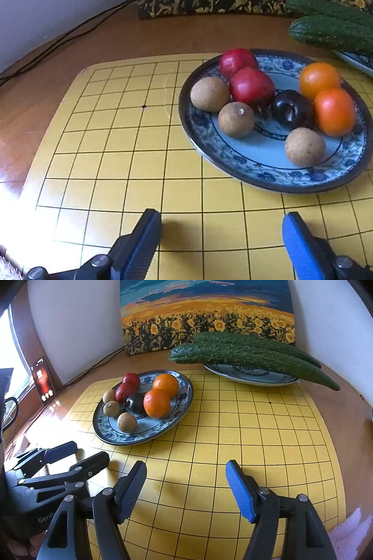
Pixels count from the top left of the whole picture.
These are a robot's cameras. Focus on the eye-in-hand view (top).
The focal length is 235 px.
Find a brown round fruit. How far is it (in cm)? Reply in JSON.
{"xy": [305, 145], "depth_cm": 12.8}
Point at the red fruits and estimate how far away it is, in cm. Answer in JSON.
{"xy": [237, 61], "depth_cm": 16.6}
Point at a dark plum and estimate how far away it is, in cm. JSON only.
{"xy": [291, 110], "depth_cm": 14.6}
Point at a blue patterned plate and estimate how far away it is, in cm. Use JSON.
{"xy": [261, 173], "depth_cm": 13.5}
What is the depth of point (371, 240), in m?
0.116
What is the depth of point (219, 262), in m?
0.112
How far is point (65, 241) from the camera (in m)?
0.112
